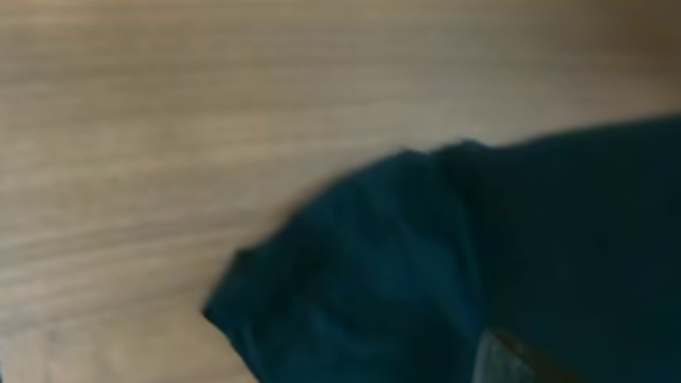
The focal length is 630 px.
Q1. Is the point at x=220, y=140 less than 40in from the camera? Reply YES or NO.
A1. YES

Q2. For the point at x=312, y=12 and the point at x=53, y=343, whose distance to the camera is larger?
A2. The point at x=312, y=12 is farther.

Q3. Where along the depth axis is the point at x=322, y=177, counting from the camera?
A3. 20.1in, roughly.

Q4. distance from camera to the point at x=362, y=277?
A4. Maybe 18.7in.

